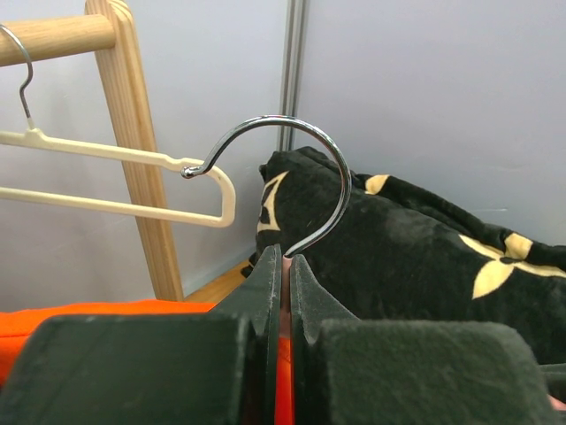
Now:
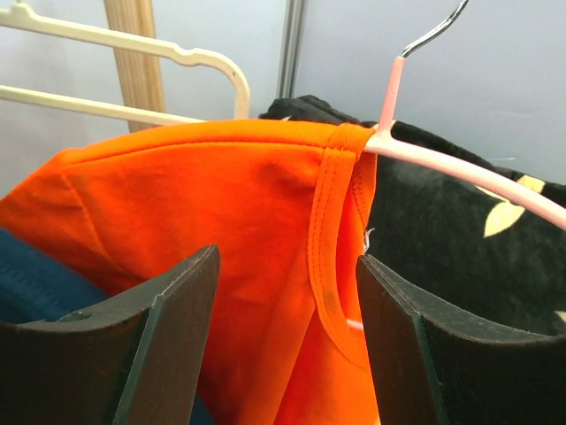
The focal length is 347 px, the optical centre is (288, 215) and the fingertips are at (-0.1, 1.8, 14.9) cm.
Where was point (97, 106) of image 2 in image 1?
[109, 205]
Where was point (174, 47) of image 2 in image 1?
[165, 157]
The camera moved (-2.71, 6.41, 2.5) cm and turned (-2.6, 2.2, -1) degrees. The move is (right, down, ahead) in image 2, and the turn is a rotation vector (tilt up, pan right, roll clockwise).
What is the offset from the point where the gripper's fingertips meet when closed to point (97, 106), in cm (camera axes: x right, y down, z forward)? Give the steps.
Match in image 1: (109, 205)
Lens distortion: small
Without the rotation = (109, 205) rotated by (2.6, -2.2, 1) degrees = (92, 186)
Shift in y = 186 - 106 = 80 px
Pixels from centre = 186 - 215 = -29 px
Depth = (focal length * move down - pixels from centre * move ahead) / shift = (347 * 6.41 - (-29) * 2.5) / 80 = (2224.27 - (-72.5)) / 80 = 2296.77 / 80 = 28.7 cm
Right of the camera ≈ -16.0 cm
Down from the camera ≈ -9.1 cm
From the fingertips = (right, down, depth) - fingertips = (-16.0, -9.1, 28.7) - (-0.1, 1.8, 14.9) = (-15.9, -10.9, 13.8) cm
Would the fingertips close on that exact spot? no
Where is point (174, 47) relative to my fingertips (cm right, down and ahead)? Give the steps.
Match in image 1: (165, 157)
Lens distortion: small
Without the rotation = (165, 157) rotated by (2.6, -2.2, 1) degrees = (150, 137)
Shift in y = 137 - 47 = 90 px
Pixels from centre = 137 - 215 = -78 px
Depth = (focal length * move down - pixels from centre * move ahead) / shift = (347 * 6.41 - (-78) * 2.5) / 90 = (2224.27 - (-195)) / 90 = 2419.27 / 90 = 26.9 cm
Right of the camera ≈ -8.9 cm
Down from the camera ≈ -13.2 cm
From the fingertips = (right, down, depth) - fingertips = (-8.9, -13.2, 26.9) - (-0.1, 1.8, 14.9) = (-8.8, -15.0, 12.0) cm
Would the fingertips close on that exact spot? no
